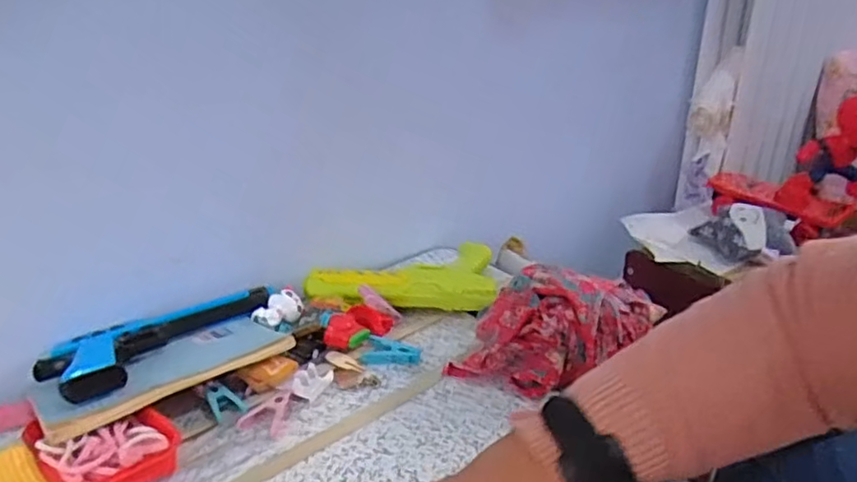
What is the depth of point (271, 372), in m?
0.56
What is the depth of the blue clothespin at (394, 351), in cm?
62.7
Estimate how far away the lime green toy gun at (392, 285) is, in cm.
72.8
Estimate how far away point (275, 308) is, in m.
0.64
